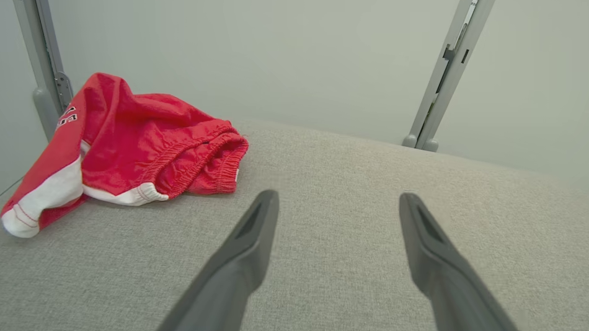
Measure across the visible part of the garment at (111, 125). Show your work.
True size ≈ 13.7 cm
Endpoints: (100, 73), (130, 205)
Size in pixels = sqrt((130 - 100)^2 + (205 - 73)^2) = 135 px
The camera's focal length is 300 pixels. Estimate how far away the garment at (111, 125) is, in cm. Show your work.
Depth = focal length * true size / size in pixels = 300 * 13.7 / 135 = 30.4 cm
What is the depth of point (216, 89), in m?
0.817
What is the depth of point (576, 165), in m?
0.956
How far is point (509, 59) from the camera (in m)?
0.787
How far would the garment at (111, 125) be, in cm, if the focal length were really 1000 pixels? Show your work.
Depth = focal length * true size / size in pixels = 1000 * 13.7 / 135 = 101.5 cm
